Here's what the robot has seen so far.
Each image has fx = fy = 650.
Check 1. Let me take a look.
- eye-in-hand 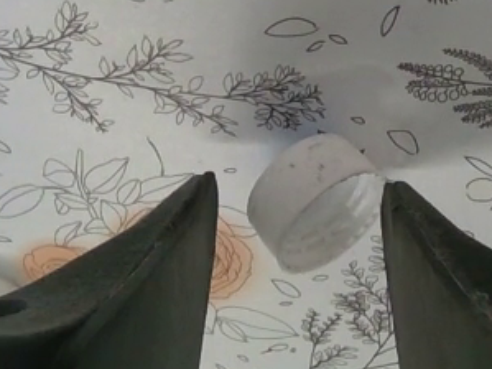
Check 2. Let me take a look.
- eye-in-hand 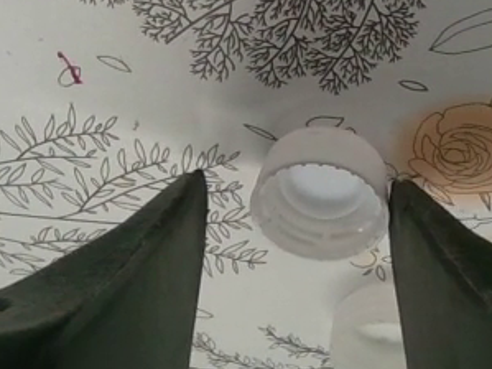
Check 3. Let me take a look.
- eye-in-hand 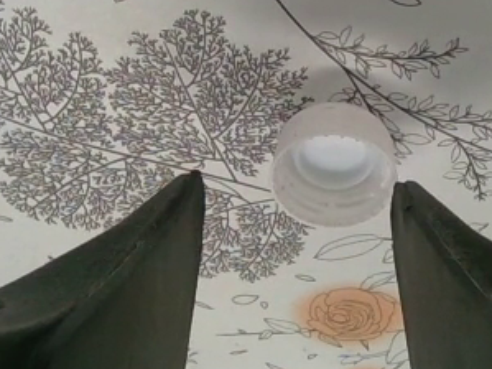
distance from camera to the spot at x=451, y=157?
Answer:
16.4cm
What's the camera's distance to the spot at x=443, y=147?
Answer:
16.2cm
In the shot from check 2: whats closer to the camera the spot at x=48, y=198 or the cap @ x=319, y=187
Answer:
The cap @ x=319, y=187
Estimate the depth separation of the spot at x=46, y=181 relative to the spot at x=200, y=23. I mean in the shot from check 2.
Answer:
4.0cm
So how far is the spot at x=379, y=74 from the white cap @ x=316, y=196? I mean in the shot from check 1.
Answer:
3.0cm
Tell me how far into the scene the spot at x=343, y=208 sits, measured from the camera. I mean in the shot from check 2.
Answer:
14.9cm
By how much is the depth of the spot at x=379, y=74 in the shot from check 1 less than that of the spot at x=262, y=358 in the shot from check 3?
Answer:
9.1cm
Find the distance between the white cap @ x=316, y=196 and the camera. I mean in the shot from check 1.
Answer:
14.1cm
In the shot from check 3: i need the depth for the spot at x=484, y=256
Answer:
9.6cm
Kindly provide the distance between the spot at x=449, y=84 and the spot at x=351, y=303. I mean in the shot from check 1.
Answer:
7.9cm
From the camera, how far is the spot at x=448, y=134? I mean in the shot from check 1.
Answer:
14.6cm
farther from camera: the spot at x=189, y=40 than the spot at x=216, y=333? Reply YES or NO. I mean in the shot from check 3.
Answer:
NO
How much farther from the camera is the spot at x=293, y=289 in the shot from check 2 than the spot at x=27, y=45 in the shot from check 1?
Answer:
3.2cm
